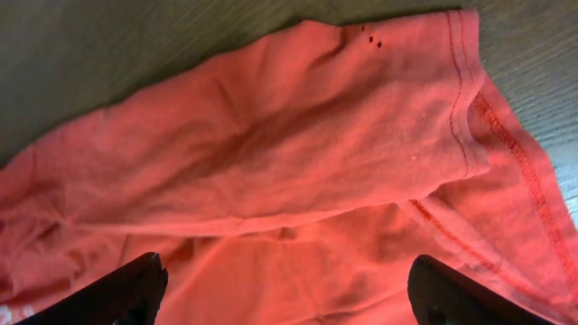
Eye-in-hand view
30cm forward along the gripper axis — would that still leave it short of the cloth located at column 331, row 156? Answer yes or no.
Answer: No.
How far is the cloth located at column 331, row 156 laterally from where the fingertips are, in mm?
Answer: Right 30mm.
